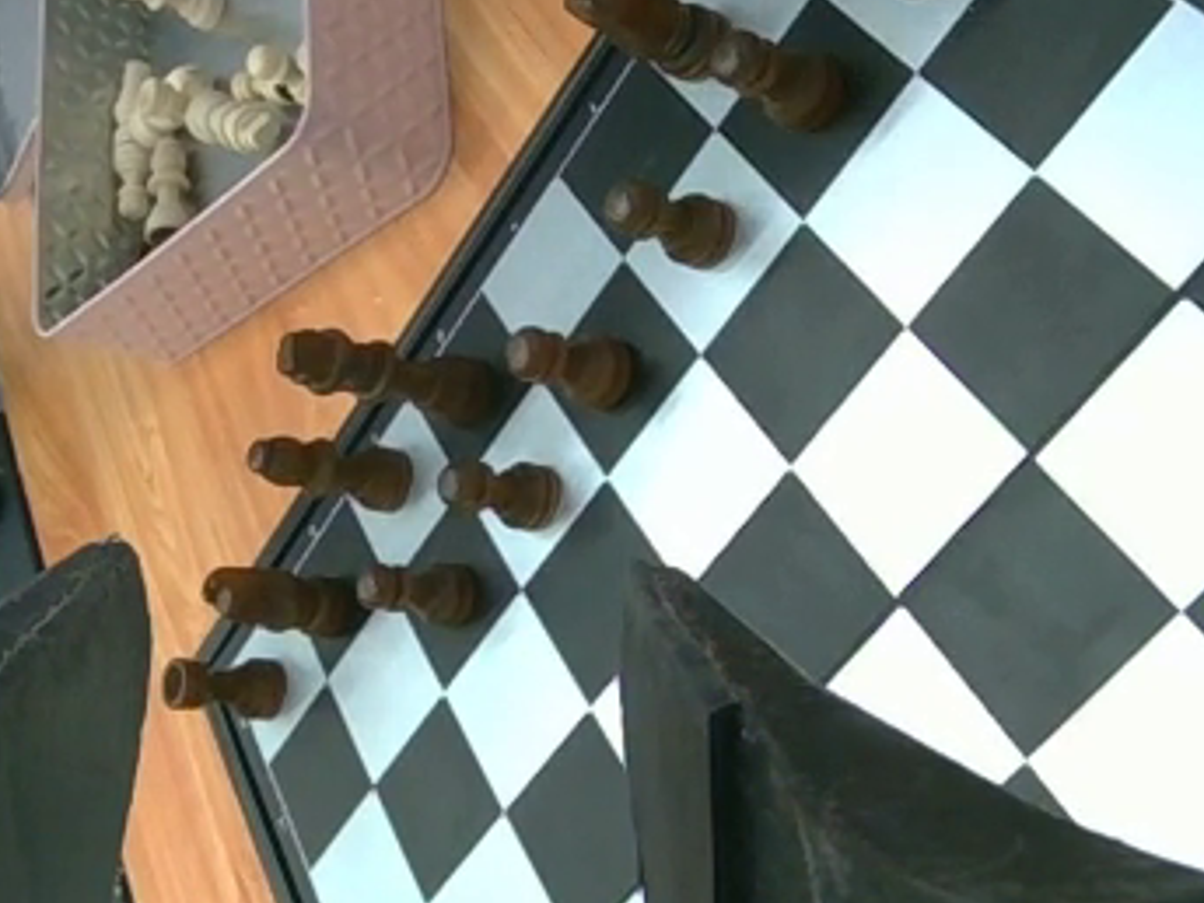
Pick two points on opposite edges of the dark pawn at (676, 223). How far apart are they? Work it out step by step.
Physical size: about 2.8 cm
Opposite edges: (606, 200), (732, 242)
Size in the image = sqrt((732 - 606)^2 + (242 - 200)^2) = 133 px
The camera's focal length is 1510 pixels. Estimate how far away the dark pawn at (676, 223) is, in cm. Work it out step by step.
Depth = focal length * physical size / size in the image = 1510 * 2.8 / 133 = 31.8 cm
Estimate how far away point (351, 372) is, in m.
0.371
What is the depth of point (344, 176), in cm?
42.8
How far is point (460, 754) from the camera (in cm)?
35.6
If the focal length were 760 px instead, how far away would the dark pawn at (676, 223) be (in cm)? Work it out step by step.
Depth = focal length * physical size / size in the image = 760 * 2.8 / 133 = 16.0 cm
